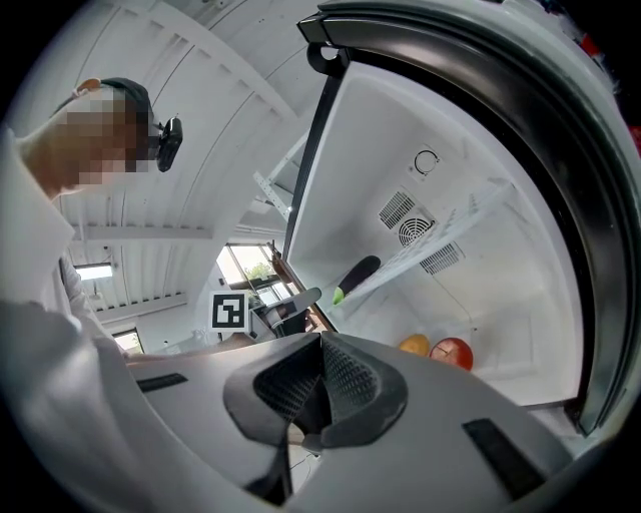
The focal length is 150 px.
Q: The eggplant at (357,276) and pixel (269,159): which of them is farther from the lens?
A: pixel (269,159)
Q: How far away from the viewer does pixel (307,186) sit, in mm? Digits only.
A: 195
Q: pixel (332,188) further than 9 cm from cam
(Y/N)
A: Y.
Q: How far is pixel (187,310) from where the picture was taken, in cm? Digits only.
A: 247.7
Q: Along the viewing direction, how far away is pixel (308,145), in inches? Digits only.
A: 6.2
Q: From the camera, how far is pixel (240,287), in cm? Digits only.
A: 417.8
